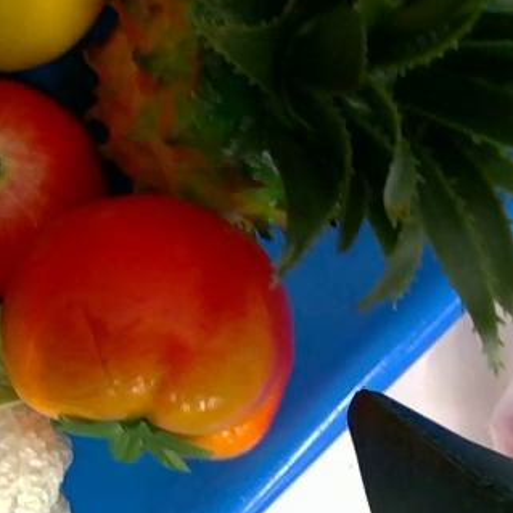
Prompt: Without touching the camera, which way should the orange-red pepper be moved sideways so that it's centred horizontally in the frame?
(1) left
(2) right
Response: 2

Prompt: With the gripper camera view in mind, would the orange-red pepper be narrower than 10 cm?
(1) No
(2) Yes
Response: 2

